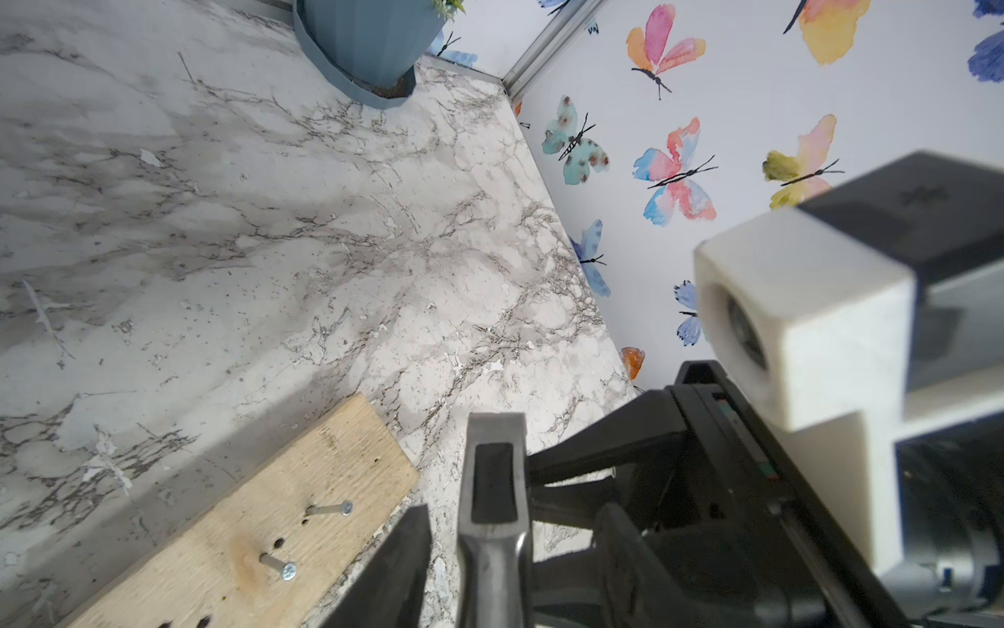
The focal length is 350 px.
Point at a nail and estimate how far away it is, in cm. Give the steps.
Pixel: (287, 568)
Opposite edges: (259, 561), (295, 574)
Size in the image = sqrt((295 - 259)**2 + (574 - 561)**2) = 38 px
Real size ~ 2.1 cm
Depth = focal length * real size / size in the image = 350 * 2.1 / 38 = 19.3 cm
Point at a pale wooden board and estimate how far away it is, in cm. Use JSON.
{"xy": [204, 576], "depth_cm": 18.2}
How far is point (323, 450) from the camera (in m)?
0.236
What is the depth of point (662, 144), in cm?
56.2
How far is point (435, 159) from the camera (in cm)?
45.4
